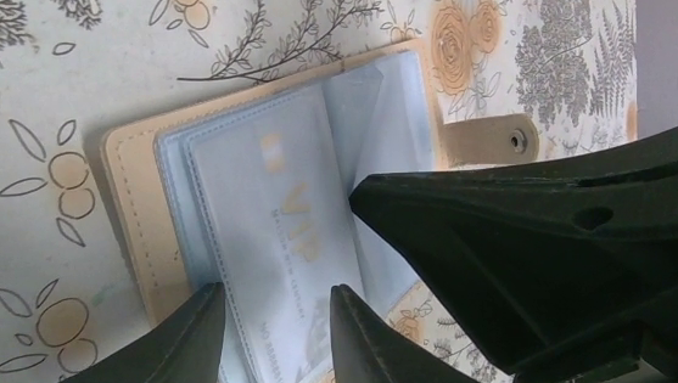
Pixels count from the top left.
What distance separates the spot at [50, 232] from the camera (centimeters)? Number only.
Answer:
11.6
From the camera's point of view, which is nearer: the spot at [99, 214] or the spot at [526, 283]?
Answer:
spot at [99, 214]
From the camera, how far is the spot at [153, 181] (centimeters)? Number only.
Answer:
13.7
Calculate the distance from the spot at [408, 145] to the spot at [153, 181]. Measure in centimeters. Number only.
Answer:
12.6
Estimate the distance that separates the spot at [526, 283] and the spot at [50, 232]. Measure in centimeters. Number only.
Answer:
13.6
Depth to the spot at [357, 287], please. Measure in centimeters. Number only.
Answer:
20.5
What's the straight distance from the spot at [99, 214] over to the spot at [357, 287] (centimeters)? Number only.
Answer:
10.9
